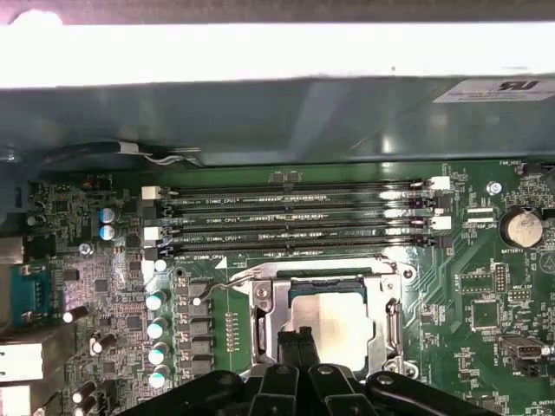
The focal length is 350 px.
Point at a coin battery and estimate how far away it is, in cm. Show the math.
Location: (525, 227)
Edge pixels: (521, 210), (521, 248)
Apparent span = 248 - 210 = 38 px
True span: about 2.1 cm
Distance from the camera = focal length * true span / apparent span = 350 * 2.1 / 38 = 19.3 cm
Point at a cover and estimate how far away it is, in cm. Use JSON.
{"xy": [261, 303], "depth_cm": 18.6}
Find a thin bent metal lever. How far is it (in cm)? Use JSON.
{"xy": [221, 284], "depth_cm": 18.8}
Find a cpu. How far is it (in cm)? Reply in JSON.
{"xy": [337, 316], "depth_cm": 18.3}
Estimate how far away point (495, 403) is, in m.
0.196
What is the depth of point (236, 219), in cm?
18.7
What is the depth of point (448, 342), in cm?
19.4
